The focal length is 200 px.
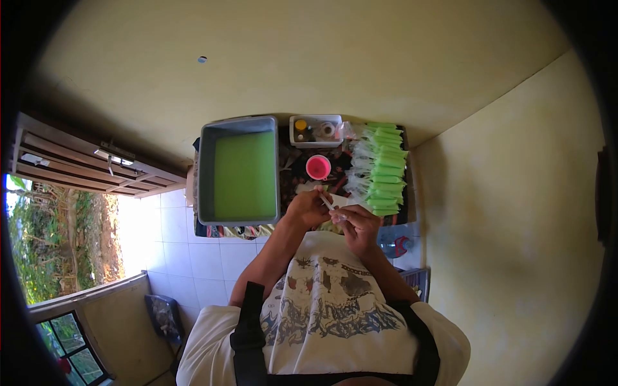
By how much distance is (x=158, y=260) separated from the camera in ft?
4.533

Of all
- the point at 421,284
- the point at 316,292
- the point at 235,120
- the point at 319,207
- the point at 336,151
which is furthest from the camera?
the point at 421,284

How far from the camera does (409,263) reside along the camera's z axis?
1.239 meters

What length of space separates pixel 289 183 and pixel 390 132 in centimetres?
48.5

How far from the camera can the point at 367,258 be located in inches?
16.45

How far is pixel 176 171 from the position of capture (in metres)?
1.077

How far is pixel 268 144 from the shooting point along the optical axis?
794 mm

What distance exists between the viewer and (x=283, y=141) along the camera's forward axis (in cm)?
79.9

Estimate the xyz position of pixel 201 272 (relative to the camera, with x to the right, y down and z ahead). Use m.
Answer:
(-0.933, 0.665, 1.419)

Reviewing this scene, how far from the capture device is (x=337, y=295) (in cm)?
31.0

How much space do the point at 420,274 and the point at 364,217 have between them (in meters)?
1.091

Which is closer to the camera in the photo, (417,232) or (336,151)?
(336,151)

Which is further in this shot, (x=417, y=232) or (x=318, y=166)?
(x=417, y=232)

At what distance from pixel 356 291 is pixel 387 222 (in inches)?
20.58

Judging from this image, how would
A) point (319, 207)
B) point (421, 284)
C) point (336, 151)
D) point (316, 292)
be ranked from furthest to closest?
point (421, 284)
point (336, 151)
point (319, 207)
point (316, 292)

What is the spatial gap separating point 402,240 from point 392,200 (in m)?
0.430

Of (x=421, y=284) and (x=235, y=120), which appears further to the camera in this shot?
(x=421, y=284)

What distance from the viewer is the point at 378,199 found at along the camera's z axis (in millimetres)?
755

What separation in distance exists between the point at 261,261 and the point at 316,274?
0.415 feet

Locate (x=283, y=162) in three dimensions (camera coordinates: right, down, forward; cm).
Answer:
(-10.8, -13.2, 77.8)

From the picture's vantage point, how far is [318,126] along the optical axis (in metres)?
0.774

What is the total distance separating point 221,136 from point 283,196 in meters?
0.366

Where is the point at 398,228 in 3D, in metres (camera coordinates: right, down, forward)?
(0.635, 0.239, 1.316)
